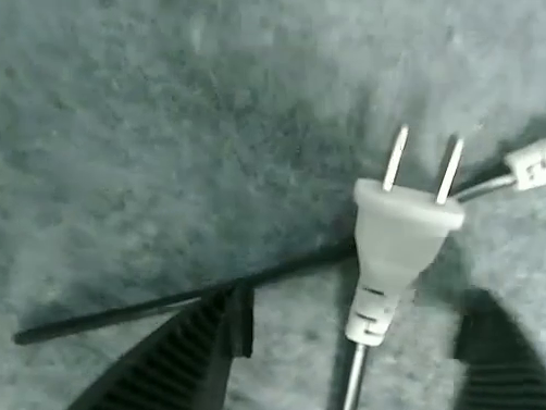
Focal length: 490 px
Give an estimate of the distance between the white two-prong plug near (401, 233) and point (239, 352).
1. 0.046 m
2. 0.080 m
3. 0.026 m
1

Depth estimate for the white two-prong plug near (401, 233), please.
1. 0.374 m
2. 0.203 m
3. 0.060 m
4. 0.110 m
4

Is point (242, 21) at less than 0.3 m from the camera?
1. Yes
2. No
1

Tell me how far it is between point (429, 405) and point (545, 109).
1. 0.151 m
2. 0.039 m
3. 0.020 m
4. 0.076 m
4

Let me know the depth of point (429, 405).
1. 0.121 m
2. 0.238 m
1

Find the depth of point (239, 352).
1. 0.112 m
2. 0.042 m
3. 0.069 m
1

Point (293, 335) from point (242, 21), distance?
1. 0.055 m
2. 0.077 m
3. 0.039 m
2

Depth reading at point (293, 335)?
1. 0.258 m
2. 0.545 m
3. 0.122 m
3

